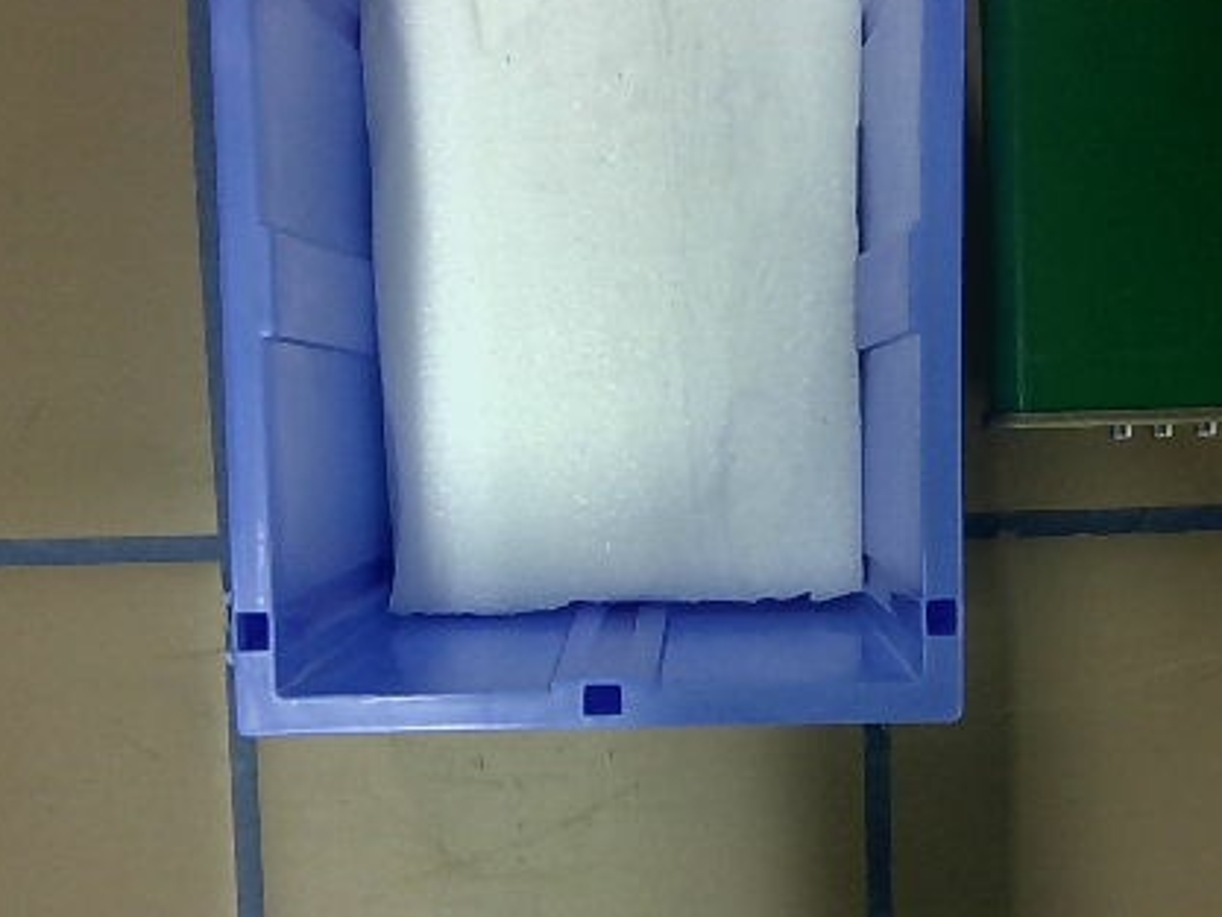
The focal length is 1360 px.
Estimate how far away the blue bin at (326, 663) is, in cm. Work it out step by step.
True size ≈ 20.0 cm
Edge pixels: (221, 263), (956, 263)
Size in pixels = 956 - 221 = 735 px
Depth = focal length · true size / size in pixels = 1360 · 20.0 / 735 = 37.0 cm
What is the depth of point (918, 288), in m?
0.378
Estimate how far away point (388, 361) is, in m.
0.473
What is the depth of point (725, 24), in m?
0.472
